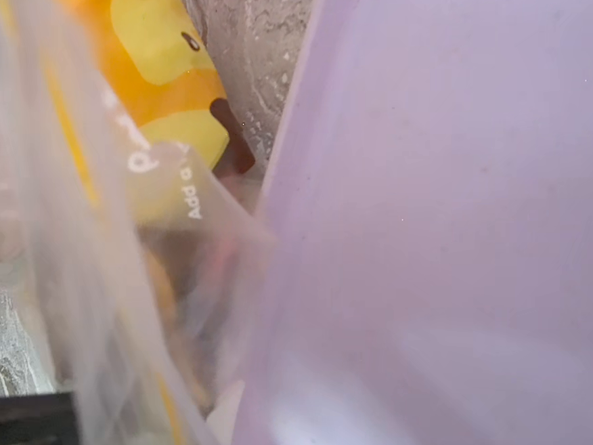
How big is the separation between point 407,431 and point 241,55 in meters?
0.127

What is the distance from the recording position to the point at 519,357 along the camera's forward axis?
10.7 cm

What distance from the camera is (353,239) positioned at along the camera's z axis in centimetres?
13.3

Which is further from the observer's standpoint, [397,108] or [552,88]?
[397,108]

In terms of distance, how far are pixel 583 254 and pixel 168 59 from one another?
114 mm

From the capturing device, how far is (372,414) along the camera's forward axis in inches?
4.94

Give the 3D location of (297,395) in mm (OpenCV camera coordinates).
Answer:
(-1, 48, 140)

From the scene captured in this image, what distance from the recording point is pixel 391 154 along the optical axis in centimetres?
12.8

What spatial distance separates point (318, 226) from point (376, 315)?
2.9 centimetres

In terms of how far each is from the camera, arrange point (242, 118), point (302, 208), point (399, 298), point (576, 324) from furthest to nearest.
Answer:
point (242, 118)
point (302, 208)
point (399, 298)
point (576, 324)

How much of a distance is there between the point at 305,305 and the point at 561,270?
6.2 cm

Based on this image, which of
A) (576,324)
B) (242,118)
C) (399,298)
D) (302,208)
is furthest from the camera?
(242,118)

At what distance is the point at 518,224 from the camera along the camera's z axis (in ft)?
0.359

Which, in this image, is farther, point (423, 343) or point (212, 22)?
point (212, 22)

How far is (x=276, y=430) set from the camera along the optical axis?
143 mm

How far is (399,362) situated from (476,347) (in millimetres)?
18

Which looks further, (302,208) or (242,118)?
(242,118)

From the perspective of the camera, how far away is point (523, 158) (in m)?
0.110

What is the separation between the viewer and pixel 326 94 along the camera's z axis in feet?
0.455

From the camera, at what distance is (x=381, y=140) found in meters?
0.130

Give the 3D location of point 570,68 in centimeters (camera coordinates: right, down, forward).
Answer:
(5.2, -2.8, 10.6)

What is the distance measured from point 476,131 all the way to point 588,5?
0.028 metres

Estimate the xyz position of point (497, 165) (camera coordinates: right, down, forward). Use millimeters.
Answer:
(42, -12, 113)
